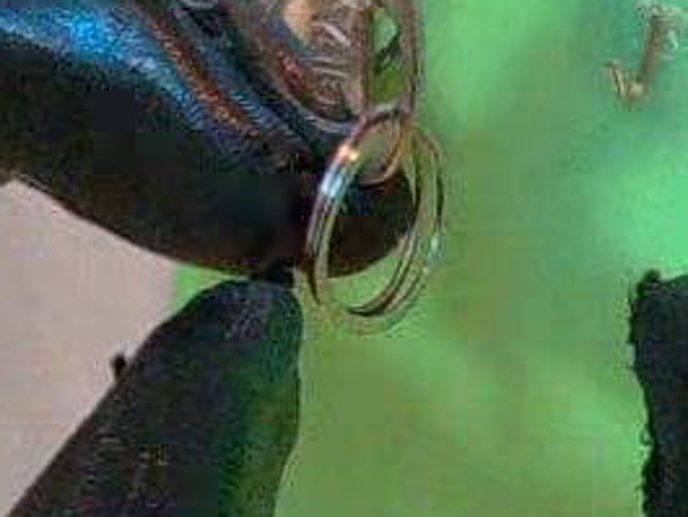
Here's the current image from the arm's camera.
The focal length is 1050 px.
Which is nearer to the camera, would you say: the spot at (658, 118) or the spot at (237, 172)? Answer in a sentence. Of the spot at (658, 118) and the spot at (237, 172), the camera is closer to the spot at (237, 172).
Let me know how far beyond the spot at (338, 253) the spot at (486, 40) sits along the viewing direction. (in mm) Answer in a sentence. Compared with the spot at (338, 253), the spot at (486, 40) is farther from the lens by 190 millimeters.
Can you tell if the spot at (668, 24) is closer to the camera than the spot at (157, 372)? no
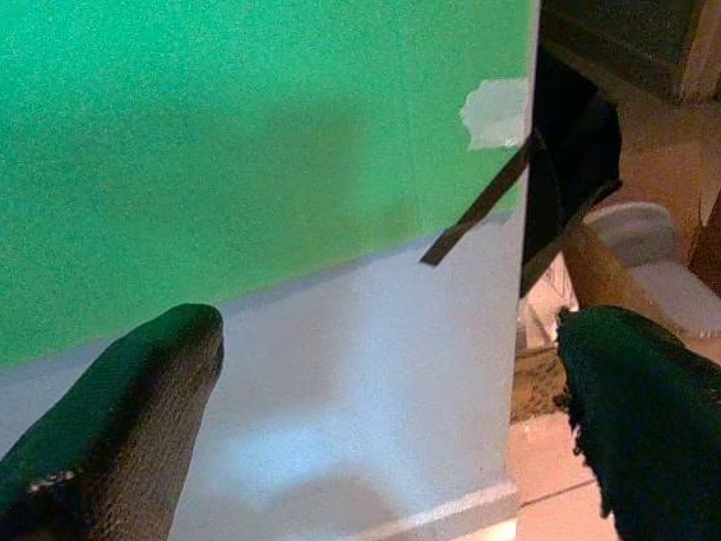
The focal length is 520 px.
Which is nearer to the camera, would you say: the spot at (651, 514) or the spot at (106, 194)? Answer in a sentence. Of the spot at (651, 514) and the spot at (106, 194), the camera is closer to the spot at (651, 514).
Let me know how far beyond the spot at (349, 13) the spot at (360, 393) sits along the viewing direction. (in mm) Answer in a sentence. Compared with the spot at (349, 13), the spot at (360, 393) is farther from the lens by 213 millimeters.
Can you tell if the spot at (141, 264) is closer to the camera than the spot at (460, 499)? yes
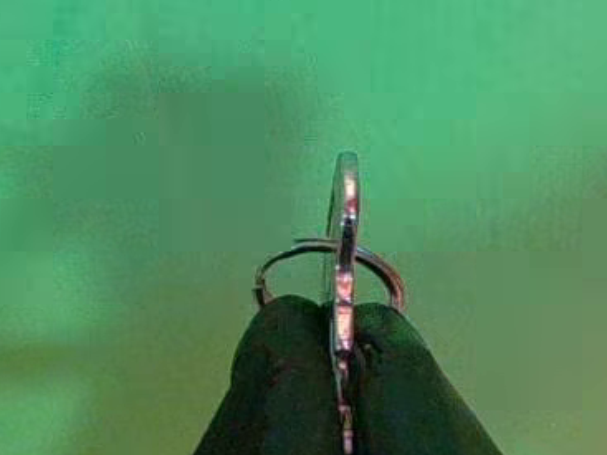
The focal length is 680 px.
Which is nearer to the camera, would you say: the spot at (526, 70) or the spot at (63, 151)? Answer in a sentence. Of the spot at (526, 70) and the spot at (63, 151), the camera is closer to the spot at (63, 151).
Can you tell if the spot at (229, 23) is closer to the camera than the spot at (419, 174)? yes
